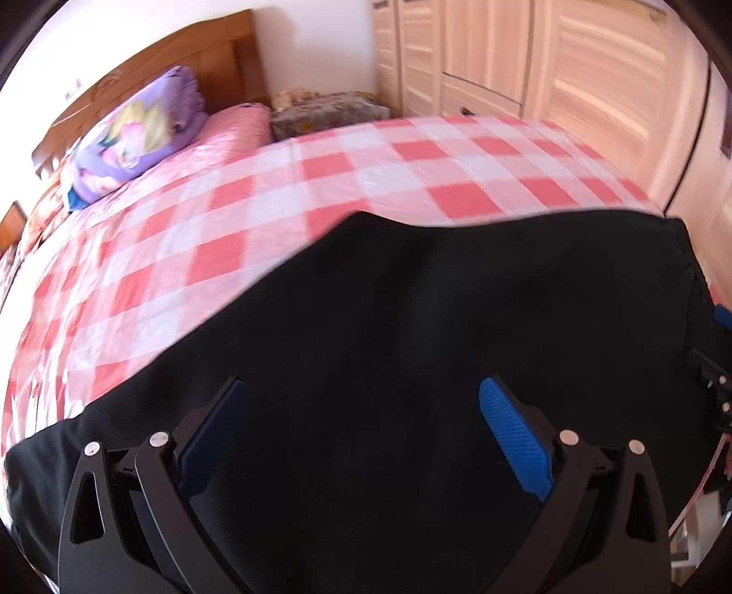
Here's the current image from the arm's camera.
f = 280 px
Along the camera's viewing axis, the checked bed at (320,183) is 275 millimeters out.
Of the two, pixel (461,207) and pixel (259,142), the farther is pixel (259,142).
Relative to the camera, pixel (396,158) sits at a depth of 294 millimeters.
The picture puts pixel (449,518) at a depth of 100 millimeters.
Relative to the camera, pixel (311,355) sits at a depth of 151 millimeters.
Pixel (212,161) is at a depth of 654 millimeters.
The vector from the checked bed at (320,183) to pixel (259,142) has a length of 785 millimeters.
The camera sees pixel (565,182) at a depth of 261 millimeters.
